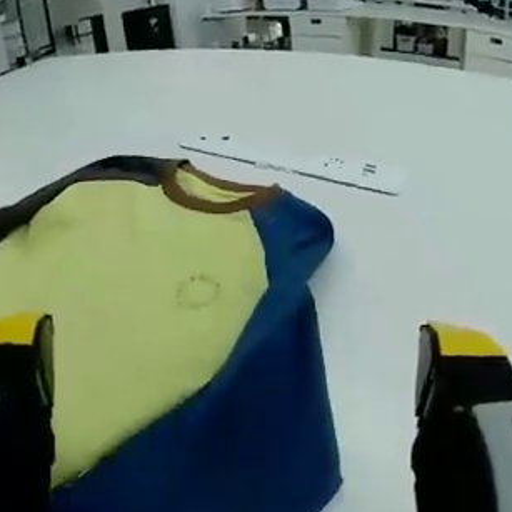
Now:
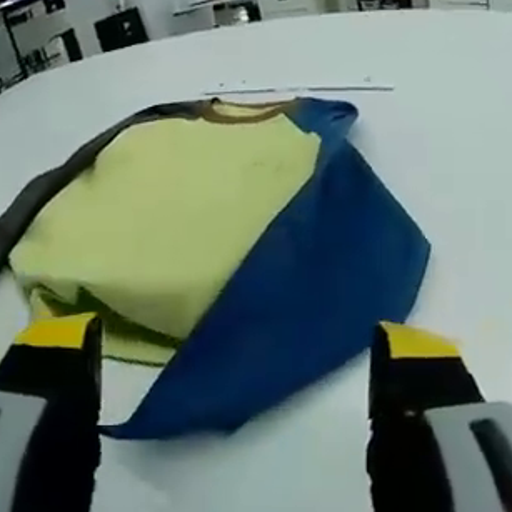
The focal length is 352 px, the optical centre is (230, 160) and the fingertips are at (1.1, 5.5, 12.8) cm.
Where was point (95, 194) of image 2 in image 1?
[26, 262]
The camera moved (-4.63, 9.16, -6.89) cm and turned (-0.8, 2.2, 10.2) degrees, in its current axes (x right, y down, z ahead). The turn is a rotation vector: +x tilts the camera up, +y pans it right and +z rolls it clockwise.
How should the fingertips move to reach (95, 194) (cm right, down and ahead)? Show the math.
Same point in image 1: (26, 262)
Lens distortion: too large to triangulate
Depth by eye ≈ 33.6 cm
Right of the camera ≈ -13.6 cm
Down from the camera ≈ 3.4 cm
Offset = (right, down, depth) − fingertips = (-13.6, 3.4, 33.6) − (1.1, 5.5, 12.8) = (-14.7, -2.1, 20.8) cm
If I closed now, would that point be between the fingertips? no
